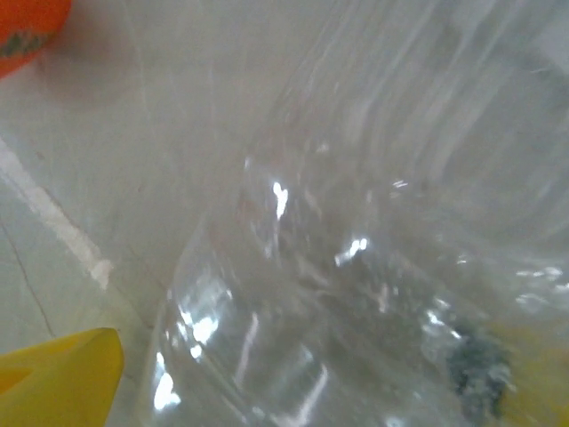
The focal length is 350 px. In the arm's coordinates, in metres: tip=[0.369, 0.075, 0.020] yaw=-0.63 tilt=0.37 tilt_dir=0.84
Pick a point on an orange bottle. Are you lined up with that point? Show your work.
Orange bottle: at (30, 22)
Where the gripper would land: (285, 337)
Offset right in the image ≈ -0.054 m
Offset up in the image ≈ 0.078 m
Image right, in the arm's axes = (cos(yaw), sin(yaw)) = (cos(-0.63), sin(-0.63)) = (0.808, -0.589)
Image up, in the arm's axes = (-sin(yaw), cos(yaw)) = (0.589, 0.808)
Move = offset right × image right + offset up × image up = -0.054 × (0.808, -0.589) + 0.078 × (0.589, 0.808) = (0.002, 0.095) m
Goal = tip + move = (0.369, 0.075) + (0.002, 0.095) = (0.371, 0.170) m
Length of the move = √(0.002² + 0.095²) = 0.095 m
Lined up (within 0.02 m)? 0.095 ≥ 0.02, so no
